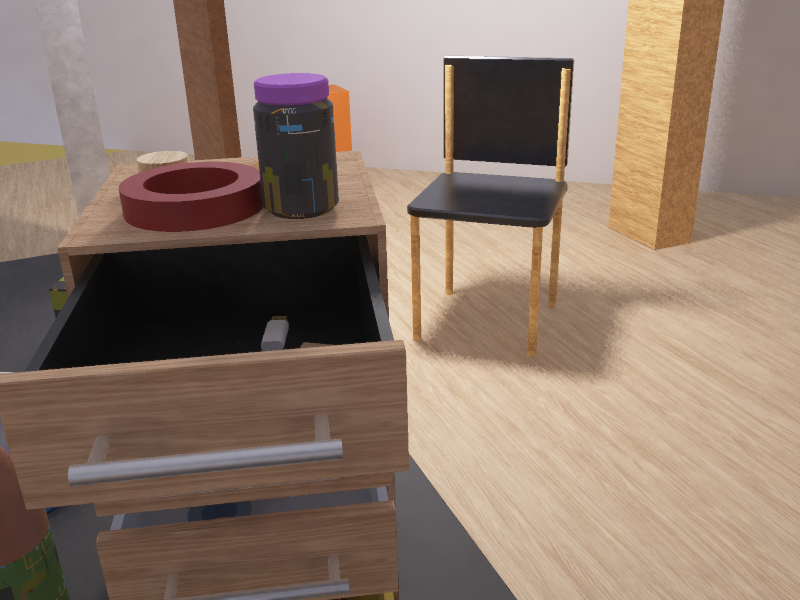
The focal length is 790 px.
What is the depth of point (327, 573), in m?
0.620
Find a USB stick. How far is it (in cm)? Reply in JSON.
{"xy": [275, 334], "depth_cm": 62.0}
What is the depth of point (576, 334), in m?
2.612
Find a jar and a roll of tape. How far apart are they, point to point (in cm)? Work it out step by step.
Jar: at (296, 145), depth ≈ 59.1 cm
Roll of tape: at (191, 206), depth ≈ 59.5 cm
Gap across the image ≈ 9.1 cm
Depth gap = 59.5 − 59.1 = 0.4 cm
Total distance = √(gap across the image² + depth gap²) = √(9.1² + 0.4²) = 9.1 cm
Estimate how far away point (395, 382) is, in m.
0.450
